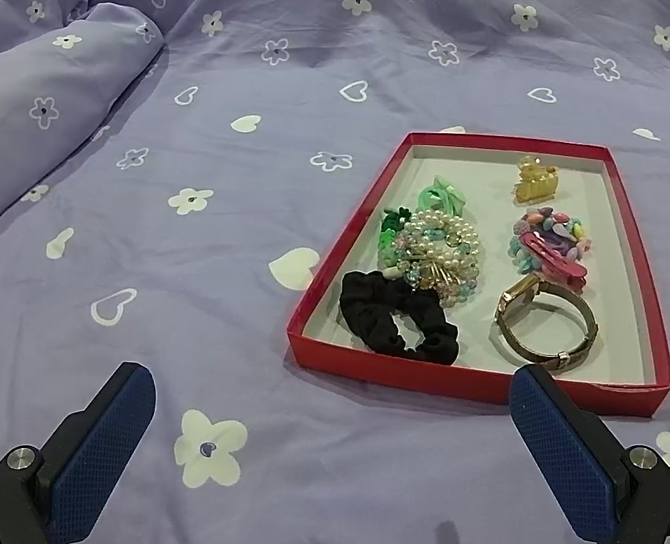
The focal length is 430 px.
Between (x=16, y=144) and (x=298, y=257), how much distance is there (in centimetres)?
39.6

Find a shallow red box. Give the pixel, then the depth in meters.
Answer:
(461, 384), 0.201 meters

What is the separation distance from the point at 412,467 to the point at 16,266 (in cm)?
38.4

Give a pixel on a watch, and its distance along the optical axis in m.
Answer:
(546, 326), 0.240 m

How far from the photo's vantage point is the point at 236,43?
1.868 feet

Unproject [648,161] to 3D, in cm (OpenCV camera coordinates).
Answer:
(33.8, -11.2, 35.6)

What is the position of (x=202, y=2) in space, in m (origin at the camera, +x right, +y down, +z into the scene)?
(-0.215, -0.432, 0.565)

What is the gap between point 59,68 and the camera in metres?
0.45

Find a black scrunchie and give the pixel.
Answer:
(396,326)

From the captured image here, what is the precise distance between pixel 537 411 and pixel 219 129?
1.603ft

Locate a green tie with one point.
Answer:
(441,196)

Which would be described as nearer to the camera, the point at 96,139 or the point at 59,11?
the point at 96,139

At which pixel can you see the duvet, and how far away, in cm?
(5, 123), 38.1 cm

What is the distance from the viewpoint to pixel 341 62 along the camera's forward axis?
530mm

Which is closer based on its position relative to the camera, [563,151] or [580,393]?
[580,393]

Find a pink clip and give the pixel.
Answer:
(551,261)

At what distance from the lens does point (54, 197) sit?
16.46 inches

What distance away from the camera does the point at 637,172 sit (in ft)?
1.15

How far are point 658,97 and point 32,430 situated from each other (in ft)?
2.53

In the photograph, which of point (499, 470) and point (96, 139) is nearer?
point (499, 470)

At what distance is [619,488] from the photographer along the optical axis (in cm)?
5.8

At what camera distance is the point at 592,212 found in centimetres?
32.0

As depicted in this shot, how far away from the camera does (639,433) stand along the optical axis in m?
0.16
